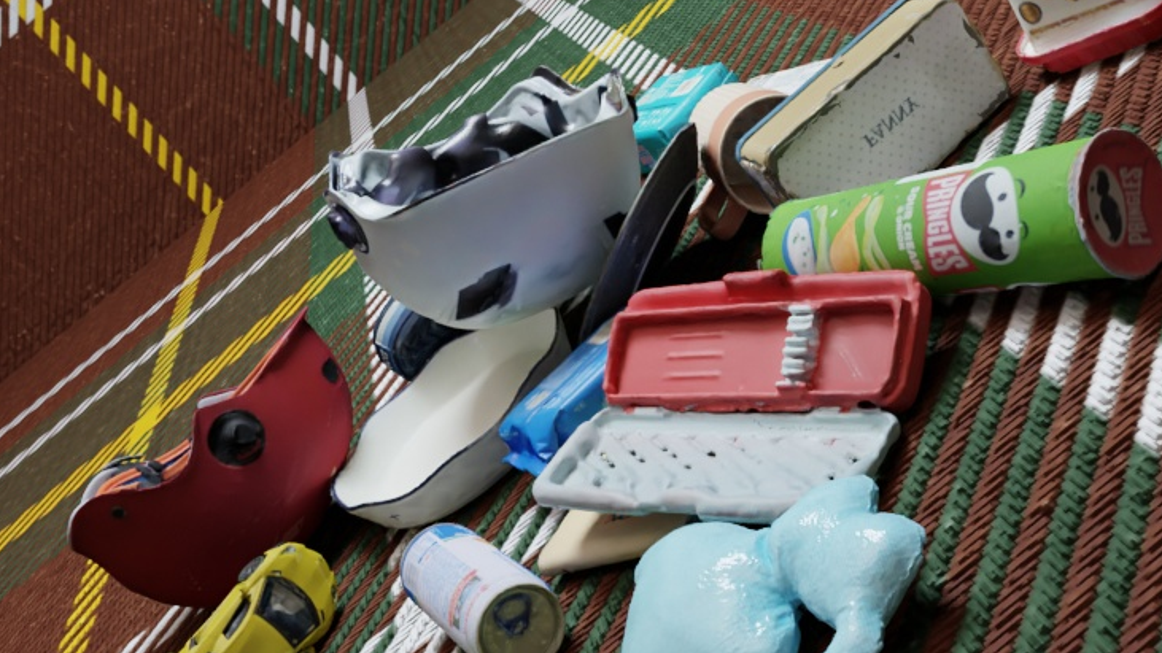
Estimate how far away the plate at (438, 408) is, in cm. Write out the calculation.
Opposite edges: (354, 515), (561, 315)
Real size ~ 20.7 cm
Size in pixels = sqrt((561 - 354)**2 + (515 - 315)**2) = 288 px
Focal length ~ 1460 px
Depth = focal length * real size / size in pixels = 1460 * 20.7 / 288 = 104.9 cm
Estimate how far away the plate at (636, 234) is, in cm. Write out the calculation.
Opposite edges: (692, 126), (584, 341)
Real size ~ 16.6 cm
Size in pixels = sqrt((692 - 584)**2 + (341 - 126)**2) = 241 px
Depth = focal length * real size / size in pixels = 1460 * 16.6 / 241 = 100.6 cm
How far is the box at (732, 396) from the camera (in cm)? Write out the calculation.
Opposite edges: (534, 494), (927, 291)
Real size ~ 23.3 cm
Size in pixels = sqrt((927 - 534)**2 + (494 - 291)**2) = 442 px
Depth = focal length * real size / size in pixels = 1460 * 23.3 / 442 = 77.0 cm
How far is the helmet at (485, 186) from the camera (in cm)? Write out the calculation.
Opposite edges: (334, 234), (634, 108)
Real size ~ 23.0 cm
Size in pixels = sqrt((634 - 334)**2 + (234 - 108)**2) = 325 px
Depth = focal length * real size / size in pixels = 1460 * 23.0 / 325 = 103.3 cm
